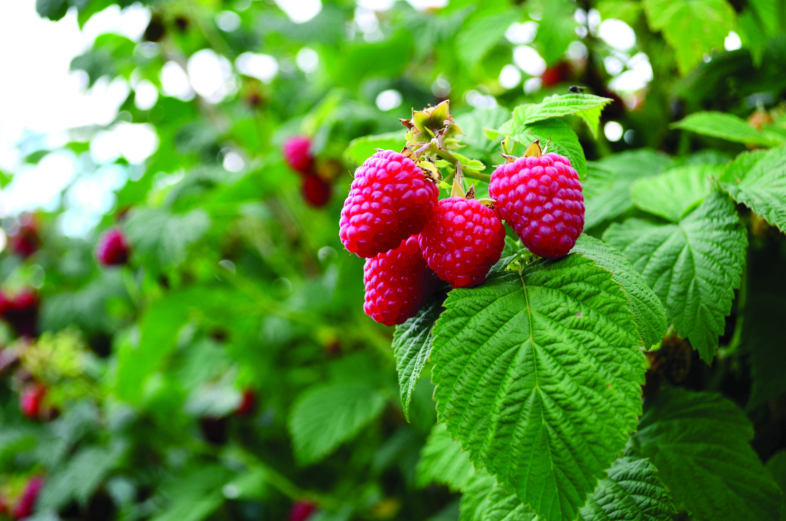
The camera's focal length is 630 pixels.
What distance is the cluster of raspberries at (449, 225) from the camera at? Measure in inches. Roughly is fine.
5 inches.
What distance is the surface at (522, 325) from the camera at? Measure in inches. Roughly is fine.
5 inches.
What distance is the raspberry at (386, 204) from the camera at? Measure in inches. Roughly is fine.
5 inches.
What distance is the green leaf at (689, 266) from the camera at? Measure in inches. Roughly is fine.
6 inches.
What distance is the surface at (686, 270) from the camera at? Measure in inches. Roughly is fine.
6 inches.
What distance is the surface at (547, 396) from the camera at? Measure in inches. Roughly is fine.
5 inches.
